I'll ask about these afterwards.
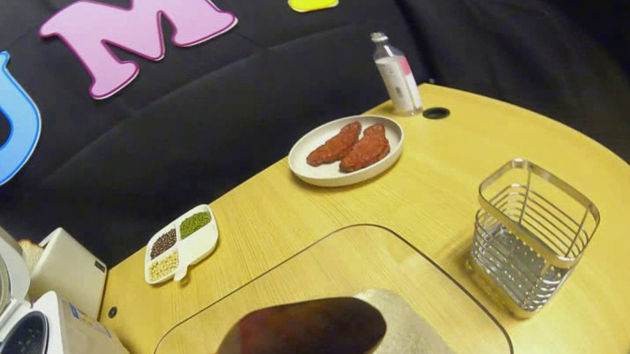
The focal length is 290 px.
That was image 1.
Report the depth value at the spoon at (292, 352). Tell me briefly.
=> About 0.055 m.
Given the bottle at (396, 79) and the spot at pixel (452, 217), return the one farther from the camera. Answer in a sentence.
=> The bottle at (396, 79) is the more distant one.
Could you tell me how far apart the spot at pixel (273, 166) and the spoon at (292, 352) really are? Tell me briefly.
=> About 0.532 m.
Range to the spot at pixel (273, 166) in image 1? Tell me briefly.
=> Roughly 0.575 m.
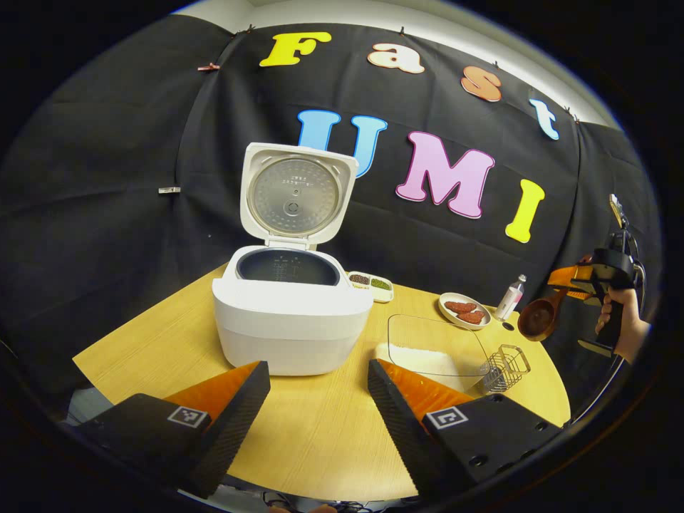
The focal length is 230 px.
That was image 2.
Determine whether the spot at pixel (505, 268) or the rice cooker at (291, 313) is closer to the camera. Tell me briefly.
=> The rice cooker at (291, 313).
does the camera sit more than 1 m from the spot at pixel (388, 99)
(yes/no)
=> No
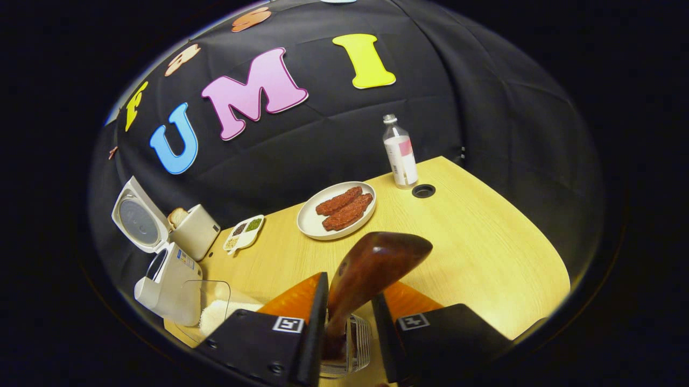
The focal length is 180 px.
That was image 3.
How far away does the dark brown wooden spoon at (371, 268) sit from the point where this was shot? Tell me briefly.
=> 0.068 m or so.
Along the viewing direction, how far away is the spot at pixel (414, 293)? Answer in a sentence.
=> Its depth is about 0.095 m.
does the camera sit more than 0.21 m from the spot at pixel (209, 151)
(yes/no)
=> Yes
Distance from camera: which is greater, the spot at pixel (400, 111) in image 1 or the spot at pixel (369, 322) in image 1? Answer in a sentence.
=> The spot at pixel (400, 111) in image 1 lies farther out.
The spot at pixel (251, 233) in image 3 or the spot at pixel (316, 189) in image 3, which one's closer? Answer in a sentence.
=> The spot at pixel (251, 233) in image 3 is closer to the camera.
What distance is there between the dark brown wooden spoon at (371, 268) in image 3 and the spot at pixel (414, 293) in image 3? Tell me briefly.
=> roughly 0.062 m
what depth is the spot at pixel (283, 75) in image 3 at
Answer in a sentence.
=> It's roughly 0.403 m from the lens.
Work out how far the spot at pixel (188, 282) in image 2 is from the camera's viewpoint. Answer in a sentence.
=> That's 0.877 m.
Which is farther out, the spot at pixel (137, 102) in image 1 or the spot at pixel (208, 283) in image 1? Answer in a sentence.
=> The spot at pixel (137, 102) in image 1 is the farther one.
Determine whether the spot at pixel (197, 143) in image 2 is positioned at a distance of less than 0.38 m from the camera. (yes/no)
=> No
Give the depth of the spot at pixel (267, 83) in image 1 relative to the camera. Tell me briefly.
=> Estimated at 0.625 m.
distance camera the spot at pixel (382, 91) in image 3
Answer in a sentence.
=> The spot at pixel (382, 91) in image 3 sits about 0.482 m away.
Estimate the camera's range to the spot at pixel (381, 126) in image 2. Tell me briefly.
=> Roughly 0.692 m from the viewpoint.
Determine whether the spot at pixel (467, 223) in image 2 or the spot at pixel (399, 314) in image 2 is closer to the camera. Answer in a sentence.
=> The spot at pixel (399, 314) in image 2 is in front.
